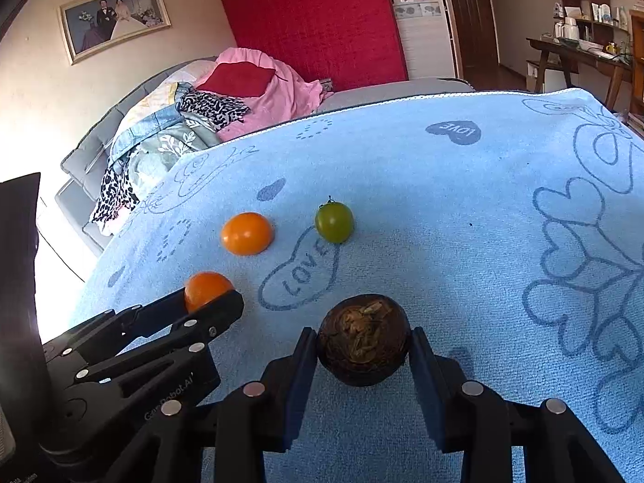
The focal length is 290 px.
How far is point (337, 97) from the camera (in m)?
1.863
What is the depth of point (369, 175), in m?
0.264
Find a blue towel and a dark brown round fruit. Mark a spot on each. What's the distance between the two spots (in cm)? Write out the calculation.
Blue towel: pixel (456, 202), depth ≈ 21.2 cm
Dark brown round fruit: pixel (362, 340), depth ≈ 10.9 cm
Gap in the image plane ≈ 10.9 cm
Depth gap = 21.2 − 10.9 = 10.3 cm
Total distance = √(gap in the image plane² + depth gap²) = √(10.9² + 10.3²) = 15.0 cm
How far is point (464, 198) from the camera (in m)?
0.213
